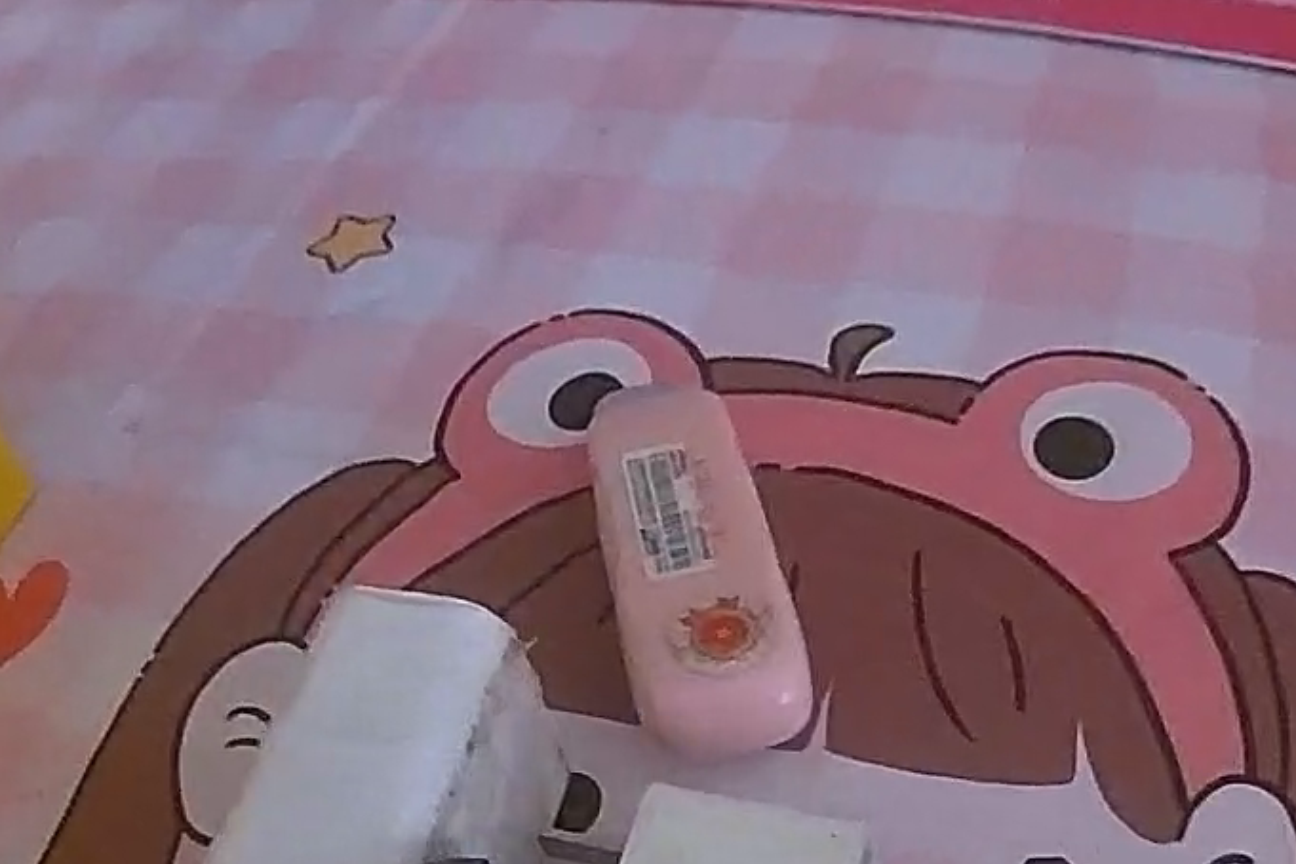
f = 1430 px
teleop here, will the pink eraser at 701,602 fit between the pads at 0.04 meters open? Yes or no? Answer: yes
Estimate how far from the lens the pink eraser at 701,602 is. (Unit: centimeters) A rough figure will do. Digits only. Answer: 20
